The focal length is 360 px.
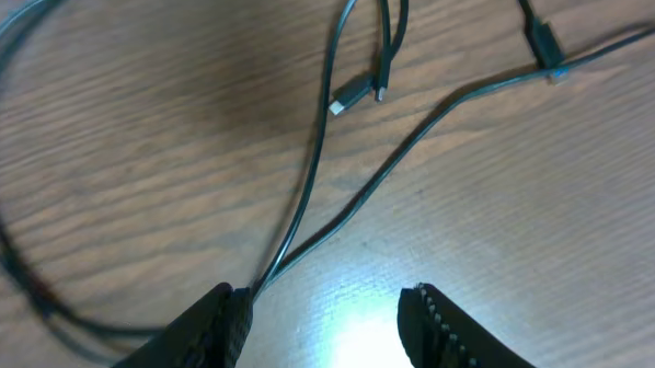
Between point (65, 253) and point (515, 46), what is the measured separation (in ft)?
1.026

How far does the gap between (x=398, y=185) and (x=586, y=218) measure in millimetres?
127

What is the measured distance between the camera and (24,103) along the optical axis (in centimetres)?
21.5

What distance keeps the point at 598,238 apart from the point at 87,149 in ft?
1.086

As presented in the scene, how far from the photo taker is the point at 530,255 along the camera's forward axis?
9.04 inches

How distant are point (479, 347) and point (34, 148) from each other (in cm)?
26.1

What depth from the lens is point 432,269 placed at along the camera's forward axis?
227 millimetres

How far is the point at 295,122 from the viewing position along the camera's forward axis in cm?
22.2

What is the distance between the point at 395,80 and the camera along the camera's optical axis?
0.225 m

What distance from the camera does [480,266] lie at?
0.749 feet

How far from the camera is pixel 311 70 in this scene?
0.731 feet

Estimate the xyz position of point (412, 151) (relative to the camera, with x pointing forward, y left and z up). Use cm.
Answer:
(22.6, -5.4, 2.1)

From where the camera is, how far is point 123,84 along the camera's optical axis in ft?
0.713

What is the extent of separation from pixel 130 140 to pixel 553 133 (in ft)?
0.883

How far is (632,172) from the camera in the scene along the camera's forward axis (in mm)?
233

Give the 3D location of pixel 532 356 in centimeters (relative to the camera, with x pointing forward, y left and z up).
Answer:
(23.0, -13.3, -11.2)

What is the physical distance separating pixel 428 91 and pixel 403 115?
0.023m

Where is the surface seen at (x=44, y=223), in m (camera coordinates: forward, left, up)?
(0.215, 0.174, -0.024)
